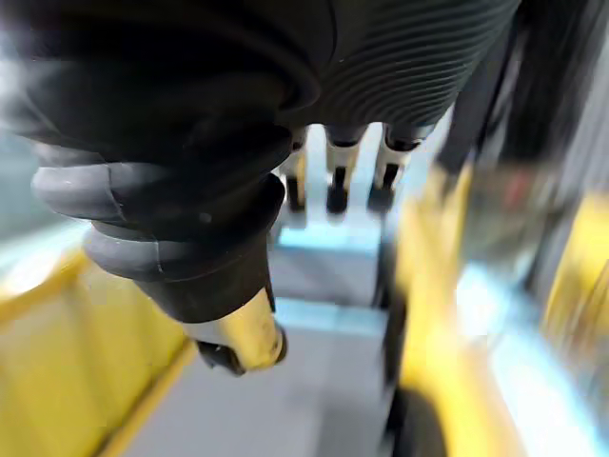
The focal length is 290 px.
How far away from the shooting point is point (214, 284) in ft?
0.296

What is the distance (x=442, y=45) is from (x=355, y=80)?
0.019m

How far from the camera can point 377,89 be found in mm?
72

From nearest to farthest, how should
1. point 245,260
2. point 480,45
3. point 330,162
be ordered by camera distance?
point 480,45, point 245,260, point 330,162

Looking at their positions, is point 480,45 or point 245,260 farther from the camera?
point 245,260

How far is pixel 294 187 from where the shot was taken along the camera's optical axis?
6.06 inches

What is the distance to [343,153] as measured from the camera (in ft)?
0.463

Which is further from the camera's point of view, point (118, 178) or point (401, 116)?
point (401, 116)

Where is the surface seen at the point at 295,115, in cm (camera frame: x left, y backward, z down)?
(0.0, -7.7, -3.3)

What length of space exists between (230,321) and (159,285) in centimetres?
3.1

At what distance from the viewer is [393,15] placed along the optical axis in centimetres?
5.4

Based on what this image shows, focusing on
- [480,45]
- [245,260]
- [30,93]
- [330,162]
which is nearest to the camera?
[30,93]

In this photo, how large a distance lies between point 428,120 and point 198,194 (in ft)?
0.249

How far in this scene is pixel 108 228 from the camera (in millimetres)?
71

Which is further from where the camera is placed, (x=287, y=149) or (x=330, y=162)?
(x=330, y=162)

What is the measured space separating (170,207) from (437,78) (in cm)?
7.0

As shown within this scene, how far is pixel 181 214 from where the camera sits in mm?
62

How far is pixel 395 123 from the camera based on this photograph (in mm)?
89

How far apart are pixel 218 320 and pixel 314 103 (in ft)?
0.255

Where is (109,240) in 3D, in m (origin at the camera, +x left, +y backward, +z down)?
(0.047, -0.072, 0.000)

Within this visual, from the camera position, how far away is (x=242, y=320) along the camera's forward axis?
0.357 ft

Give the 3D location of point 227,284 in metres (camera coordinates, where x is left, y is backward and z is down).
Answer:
(0.022, -0.093, 0.014)

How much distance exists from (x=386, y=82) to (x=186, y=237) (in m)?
0.062
